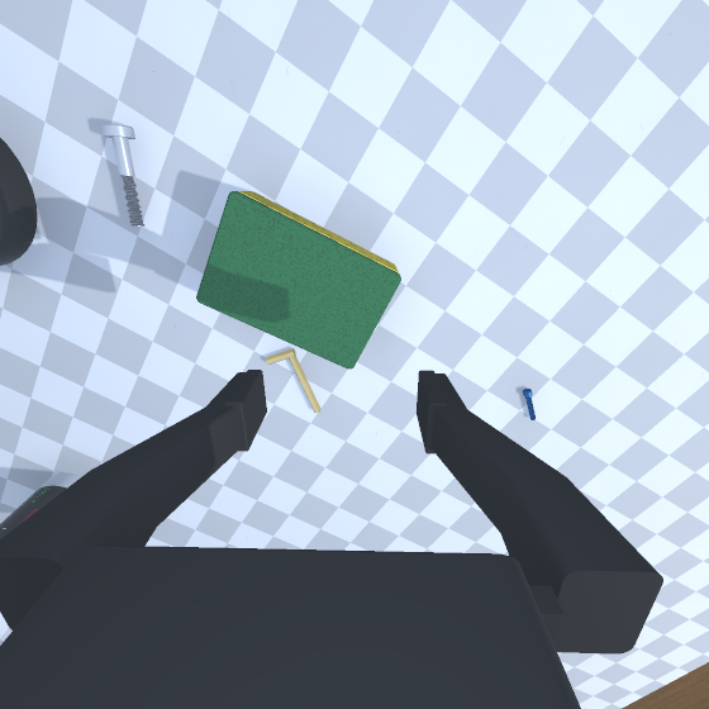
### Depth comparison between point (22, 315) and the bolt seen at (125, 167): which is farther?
point (22, 315)

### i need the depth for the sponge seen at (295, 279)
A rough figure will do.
approximately 203mm

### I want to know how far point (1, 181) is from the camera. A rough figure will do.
approximately 201mm

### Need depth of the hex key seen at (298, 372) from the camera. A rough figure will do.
approximately 262mm

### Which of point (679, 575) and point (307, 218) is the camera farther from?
point (679, 575)

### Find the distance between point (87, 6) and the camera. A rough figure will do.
approximately 184mm

